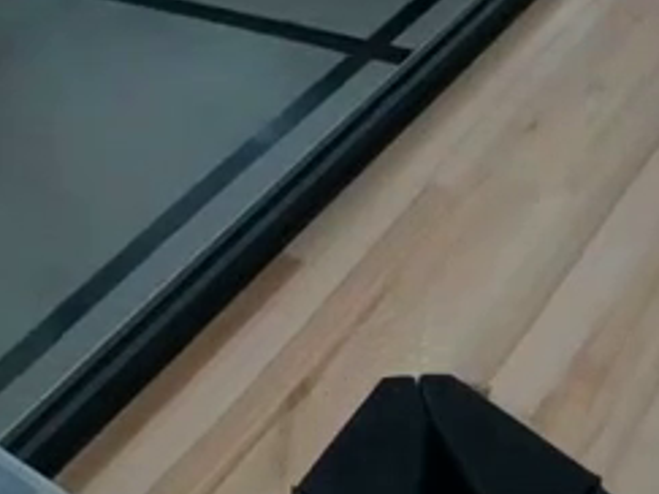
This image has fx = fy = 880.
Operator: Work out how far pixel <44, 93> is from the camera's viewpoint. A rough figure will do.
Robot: Measured from the camera, pixel <44, 93> is 240 centimetres away.
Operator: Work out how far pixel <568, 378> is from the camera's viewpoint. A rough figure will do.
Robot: Measured from the camera, pixel <568, 378> is 35 centimetres away.
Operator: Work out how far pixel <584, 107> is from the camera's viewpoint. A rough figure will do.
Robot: Measured from the camera, pixel <584, 107> is 48 centimetres away.
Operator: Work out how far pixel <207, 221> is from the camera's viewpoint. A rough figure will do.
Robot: Measured from the camera, pixel <207, 221> is 185 centimetres away.
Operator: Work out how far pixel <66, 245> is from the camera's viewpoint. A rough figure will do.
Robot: Measured from the camera, pixel <66, 245> is 189 centimetres away.
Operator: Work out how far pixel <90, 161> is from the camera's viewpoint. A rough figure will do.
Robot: Measured from the camera, pixel <90, 161> is 210 centimetres away.
